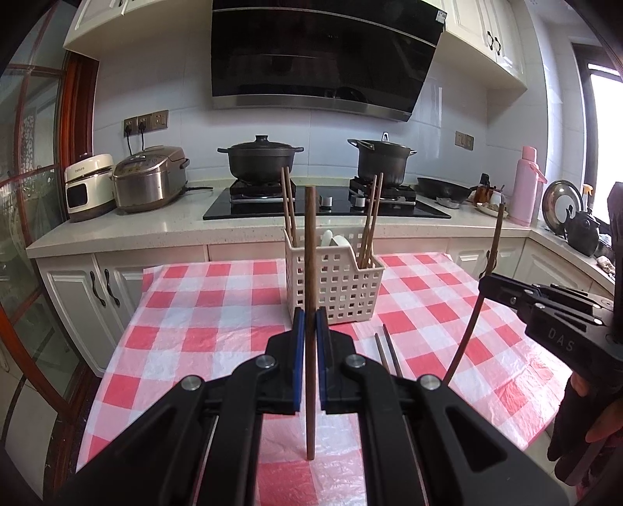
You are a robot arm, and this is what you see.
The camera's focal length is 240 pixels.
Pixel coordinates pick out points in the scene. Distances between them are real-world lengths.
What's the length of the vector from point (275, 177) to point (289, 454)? It comes to 73.3 cm.
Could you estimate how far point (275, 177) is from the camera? Looks like 74.8 cm.
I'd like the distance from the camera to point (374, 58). 70.0 cm or so.
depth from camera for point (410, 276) The camera is 55.5 cm from point (410, 276).
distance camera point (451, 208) 90.2 cm.
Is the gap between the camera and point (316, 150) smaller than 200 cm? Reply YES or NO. YES
